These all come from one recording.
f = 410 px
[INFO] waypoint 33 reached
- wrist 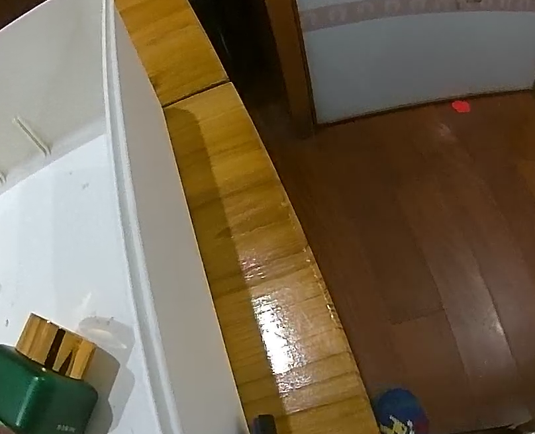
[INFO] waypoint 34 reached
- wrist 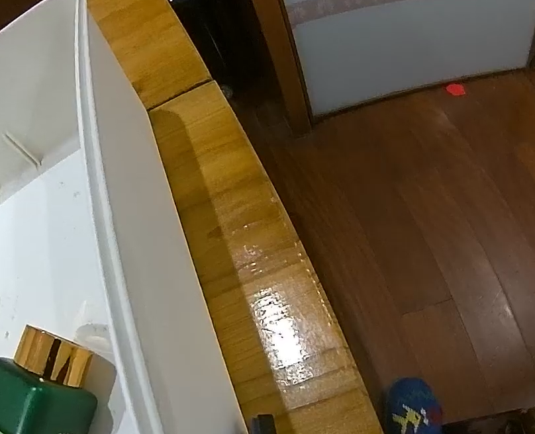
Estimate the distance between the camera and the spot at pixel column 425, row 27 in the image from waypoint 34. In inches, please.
Roughly 34.3 inches.
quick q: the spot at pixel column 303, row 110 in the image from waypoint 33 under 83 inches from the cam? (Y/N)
Y.
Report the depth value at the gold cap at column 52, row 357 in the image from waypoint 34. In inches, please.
Roughly 5.0 inches.
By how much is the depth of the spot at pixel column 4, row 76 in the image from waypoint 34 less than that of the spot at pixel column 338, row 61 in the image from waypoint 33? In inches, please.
28.3 inches.
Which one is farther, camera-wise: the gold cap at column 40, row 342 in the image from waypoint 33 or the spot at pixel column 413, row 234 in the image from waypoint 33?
The spot at pixel column 413, row 234 in the image from waypoint 33.
